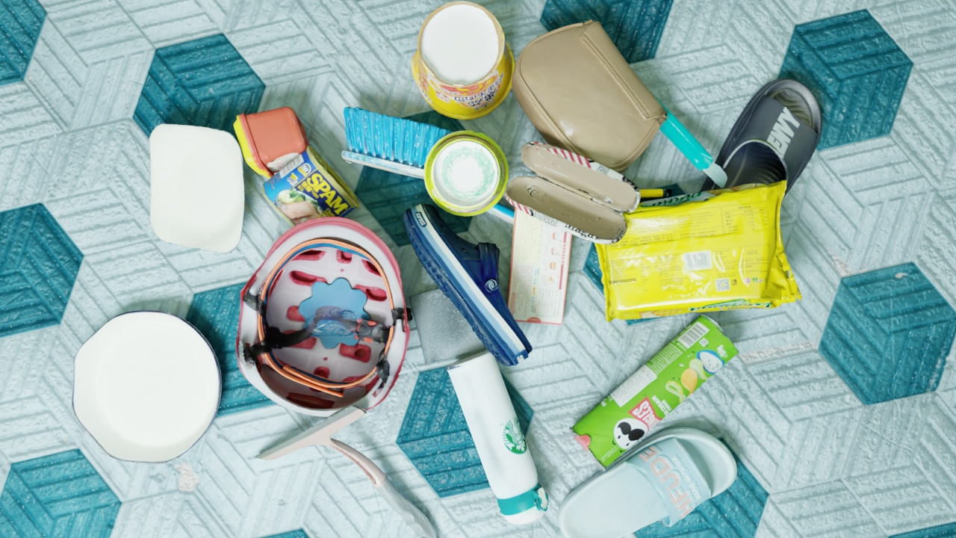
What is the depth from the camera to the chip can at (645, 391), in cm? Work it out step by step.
Edges: (587, 449), (722, 332)
Actual size across the line of sight ≈ 23.3 cm
Size in pixels = √((722 - 587)² + (449 - 332)²) = 179 px
Focal length ≈ 690 px
Distance = focal length × actual size / size in pixels = 690 × 23.3 / 179 = 89.8 cm
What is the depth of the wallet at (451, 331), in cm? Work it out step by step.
Edges: (438, 289), (455, 359)
Actual size across the line of sight ≈ 9.8 cm
Size in pixels = √((455 - 438)² + (359 - 289)²) = 72 px
Distance = focal length × actual size / size in pixels = 690 × 9.8 / 72 = 93.9 cm
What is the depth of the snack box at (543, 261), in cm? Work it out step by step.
Edges: (534, 217), (525, 322)
Actual size across the line of sight ≈ 14.0 cm
Size in pixels = √((534 - 525)² + (322 - 217)²) = 105 px
Distance = focal length × actual size / size in pixels = 690 × 14.0 / 105 = 92.0 cm
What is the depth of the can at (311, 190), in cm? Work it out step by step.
Edges: (296, 156), (344, 216)
Actual size across the line of sight ≈ 10.2 cm
Size in pixels = √((344 - 296)² + (216 - 156)²) = 77 px
Distance = focal length × actual size / size in pixels = 690 × 10.2 / 77 = 91.4 cm
